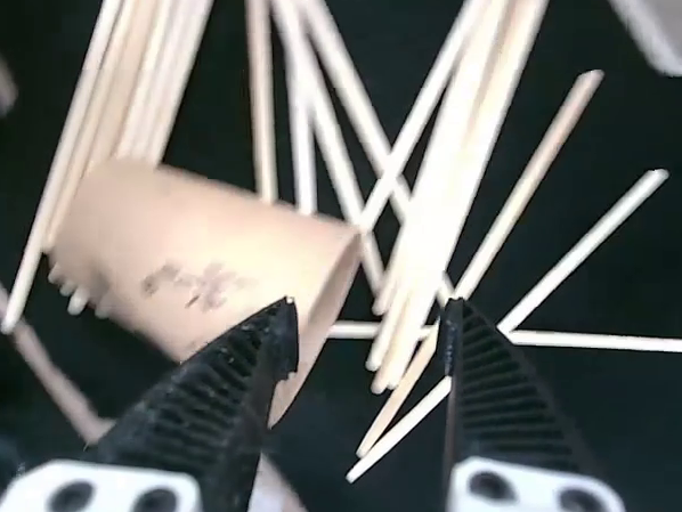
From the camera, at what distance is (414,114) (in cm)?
21.6

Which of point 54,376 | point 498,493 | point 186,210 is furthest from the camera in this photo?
point 54,376

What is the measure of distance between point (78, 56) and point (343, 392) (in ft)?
0.575

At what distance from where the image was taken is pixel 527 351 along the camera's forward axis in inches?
9.29

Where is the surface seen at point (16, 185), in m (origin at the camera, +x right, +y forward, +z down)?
(-0.128, 0.202, -0.028)

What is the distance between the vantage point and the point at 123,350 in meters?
0.215

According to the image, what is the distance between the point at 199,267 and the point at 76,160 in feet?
0.280

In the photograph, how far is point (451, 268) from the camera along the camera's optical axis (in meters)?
0.226

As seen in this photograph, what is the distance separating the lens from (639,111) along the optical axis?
22.8cm

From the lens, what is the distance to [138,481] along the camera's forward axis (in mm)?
77

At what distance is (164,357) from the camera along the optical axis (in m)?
0.219

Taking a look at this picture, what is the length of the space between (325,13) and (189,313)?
0.132 meters

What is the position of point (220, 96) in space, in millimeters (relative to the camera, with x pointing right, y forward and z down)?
(-49, 207, -64)

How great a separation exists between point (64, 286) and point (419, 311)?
146 millimetres

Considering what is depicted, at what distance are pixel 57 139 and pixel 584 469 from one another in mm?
207

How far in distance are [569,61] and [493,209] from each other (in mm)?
70

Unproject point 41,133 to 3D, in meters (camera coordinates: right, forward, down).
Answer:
(-0.118, 0.201, -0.048)

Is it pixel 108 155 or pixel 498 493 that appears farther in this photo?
pixel 108 155

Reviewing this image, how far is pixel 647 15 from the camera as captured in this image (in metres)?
0.221

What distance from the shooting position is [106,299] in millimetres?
178

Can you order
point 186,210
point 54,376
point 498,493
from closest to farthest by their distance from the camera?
point 498,493 < point 186,210 < point 54,376
